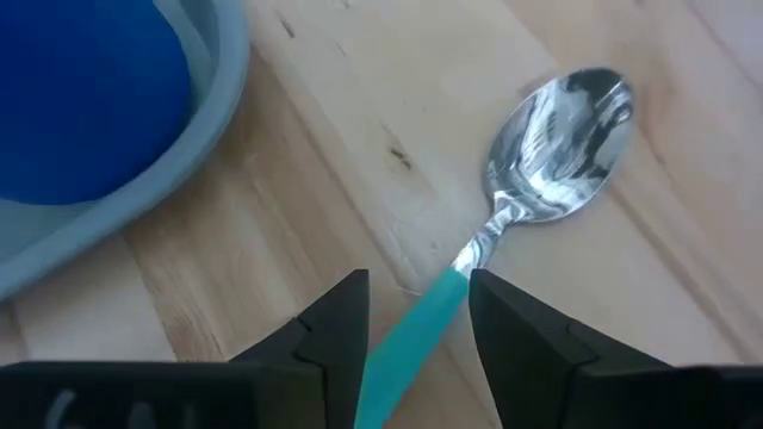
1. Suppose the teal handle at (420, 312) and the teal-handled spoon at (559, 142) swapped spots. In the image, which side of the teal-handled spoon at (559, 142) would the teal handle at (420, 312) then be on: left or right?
Right.
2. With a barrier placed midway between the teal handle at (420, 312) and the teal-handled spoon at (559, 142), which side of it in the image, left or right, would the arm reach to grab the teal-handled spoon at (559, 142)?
Right.
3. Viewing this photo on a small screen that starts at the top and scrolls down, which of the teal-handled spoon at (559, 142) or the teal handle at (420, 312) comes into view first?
The teal-handled spoon.
